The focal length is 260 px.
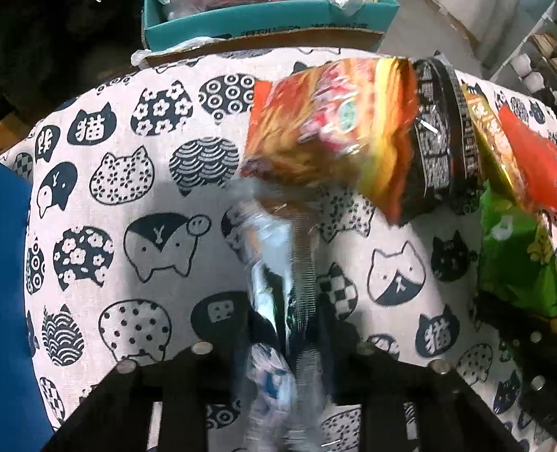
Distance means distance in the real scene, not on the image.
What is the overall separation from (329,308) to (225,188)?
83 mm

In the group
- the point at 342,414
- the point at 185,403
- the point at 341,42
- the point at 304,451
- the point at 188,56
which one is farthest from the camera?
the point at 341,42

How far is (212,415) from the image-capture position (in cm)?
10.6

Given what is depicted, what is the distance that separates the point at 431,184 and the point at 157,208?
0.153m

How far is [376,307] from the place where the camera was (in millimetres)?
134

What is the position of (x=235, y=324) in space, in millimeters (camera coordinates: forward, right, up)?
(94, -17, -38)

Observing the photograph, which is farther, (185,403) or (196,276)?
(196,276)

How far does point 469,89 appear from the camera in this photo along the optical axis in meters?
0.160

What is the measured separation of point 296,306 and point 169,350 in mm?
71

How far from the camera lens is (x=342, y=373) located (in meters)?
0.070

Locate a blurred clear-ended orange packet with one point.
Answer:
(325, 140)

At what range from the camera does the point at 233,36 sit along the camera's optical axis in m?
0.247

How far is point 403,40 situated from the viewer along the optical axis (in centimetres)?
74.6

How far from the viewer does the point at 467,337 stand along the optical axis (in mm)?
132

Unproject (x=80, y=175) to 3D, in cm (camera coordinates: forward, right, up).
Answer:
(12.0, -12.1, 3.2)

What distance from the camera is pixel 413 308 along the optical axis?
0.135 metres

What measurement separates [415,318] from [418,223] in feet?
0.197

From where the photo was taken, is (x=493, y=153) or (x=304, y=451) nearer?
(x=304, y=451)
